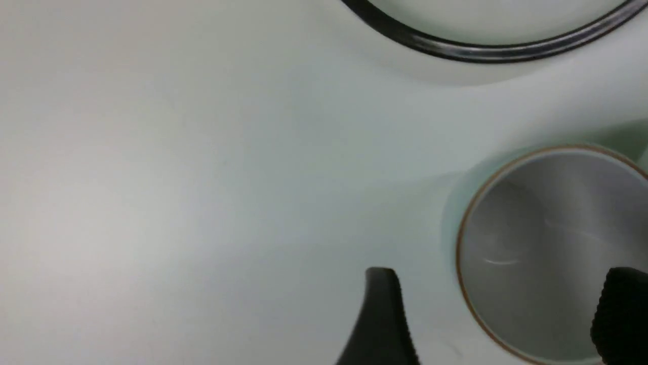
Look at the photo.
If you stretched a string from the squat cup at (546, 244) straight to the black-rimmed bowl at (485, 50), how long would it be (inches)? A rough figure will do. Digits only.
4
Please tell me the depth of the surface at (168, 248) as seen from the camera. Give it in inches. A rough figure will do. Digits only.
9
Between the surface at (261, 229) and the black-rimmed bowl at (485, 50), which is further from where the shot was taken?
surface at (261, 229)
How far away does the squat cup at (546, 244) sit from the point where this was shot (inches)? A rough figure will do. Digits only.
8
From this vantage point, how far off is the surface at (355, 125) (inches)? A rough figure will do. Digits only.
9
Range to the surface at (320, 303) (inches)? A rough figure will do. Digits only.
9
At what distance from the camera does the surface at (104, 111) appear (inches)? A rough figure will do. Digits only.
9
